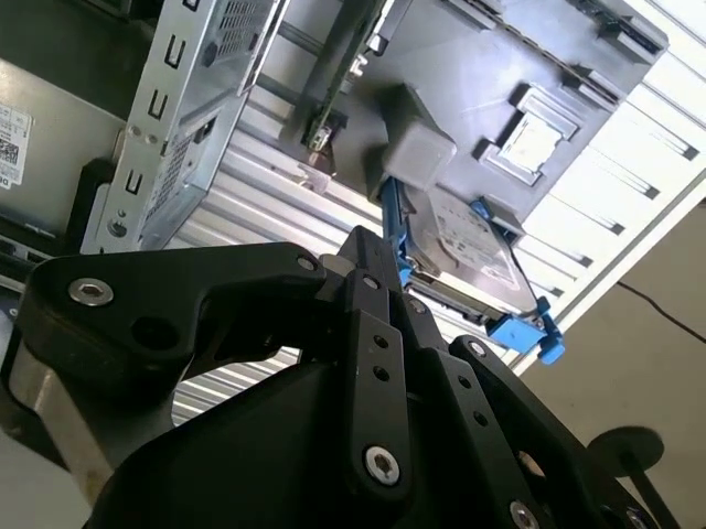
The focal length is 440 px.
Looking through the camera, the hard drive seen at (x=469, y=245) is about 29 cm away.
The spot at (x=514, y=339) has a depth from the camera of 25 cm.
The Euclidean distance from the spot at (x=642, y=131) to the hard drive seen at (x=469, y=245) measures 19 cm.
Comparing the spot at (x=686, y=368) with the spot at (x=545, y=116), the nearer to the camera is the spot at (x=545, y=116).
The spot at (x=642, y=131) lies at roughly 35 cm from the camera.
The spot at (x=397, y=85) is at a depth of 32 cm.
